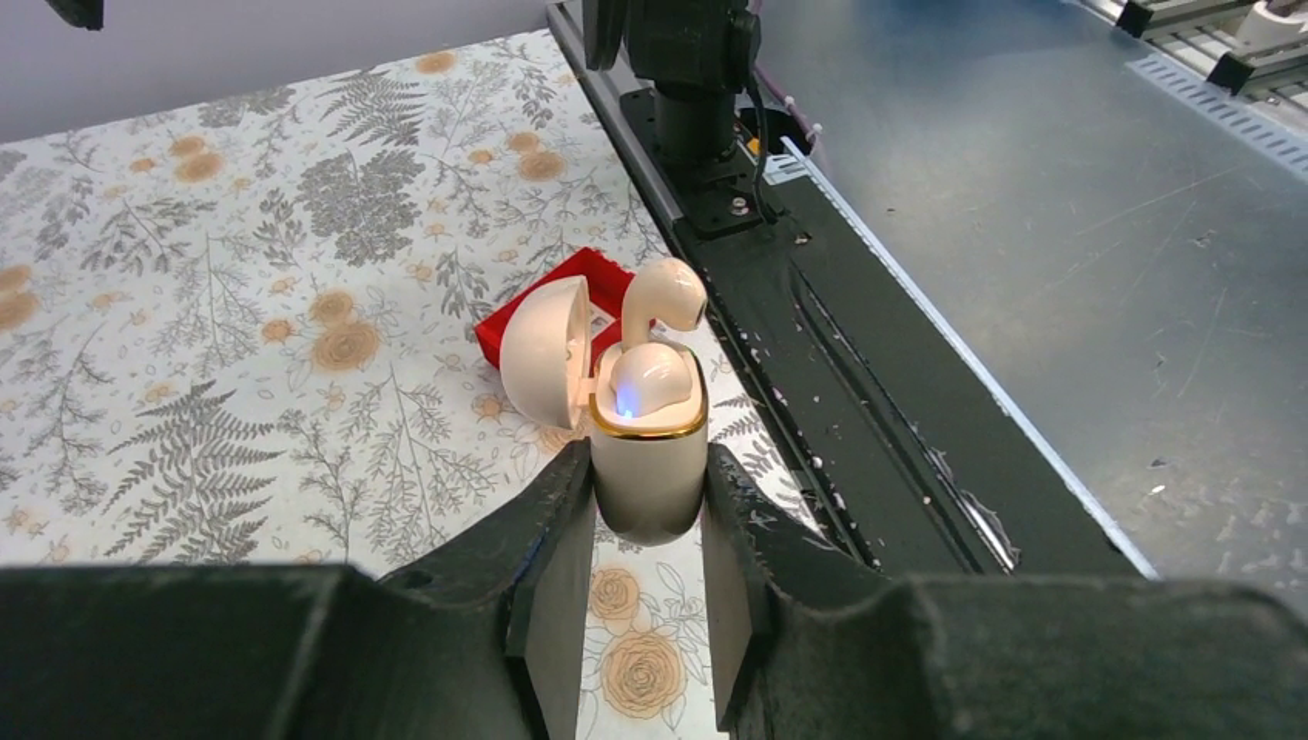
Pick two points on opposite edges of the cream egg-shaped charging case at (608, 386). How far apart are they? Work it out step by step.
Actual span ≈ 5.2 cm
Edge pixels: (534, 290), (699, 503)
Apparent span = √((699 − 534)² + (503 − 290)²) = 269 px
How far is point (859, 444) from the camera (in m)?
0.385
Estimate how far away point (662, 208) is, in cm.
52.0
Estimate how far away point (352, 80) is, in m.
0.651
